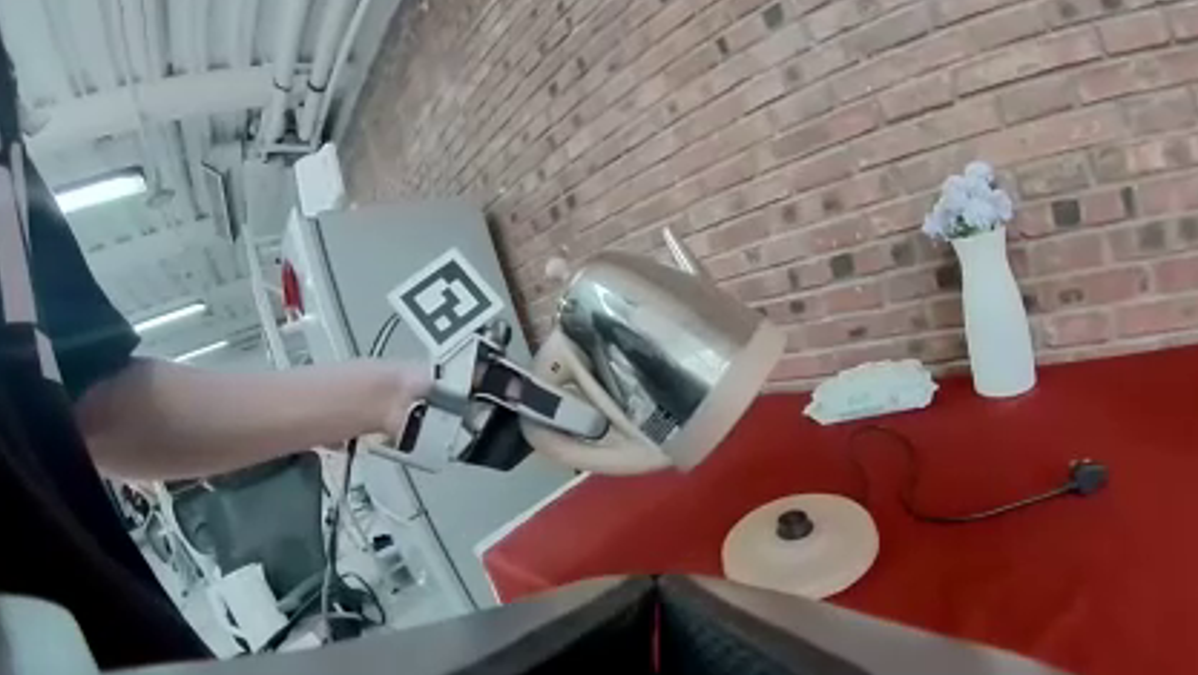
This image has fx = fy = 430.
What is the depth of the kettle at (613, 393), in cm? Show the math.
Physical size ≈ 19.3 cm
Edge pixels: (555, 459), (714, 282)
Size in the image = √((714 - 555)² + (459 - 282)²) = 238 px
Distance from the camera = focal length · physical size / size in the image = 430 · 19.3 / 238 = 34.9 cm
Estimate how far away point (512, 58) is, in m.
1.08
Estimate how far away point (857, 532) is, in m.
0.39
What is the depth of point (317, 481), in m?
1.19
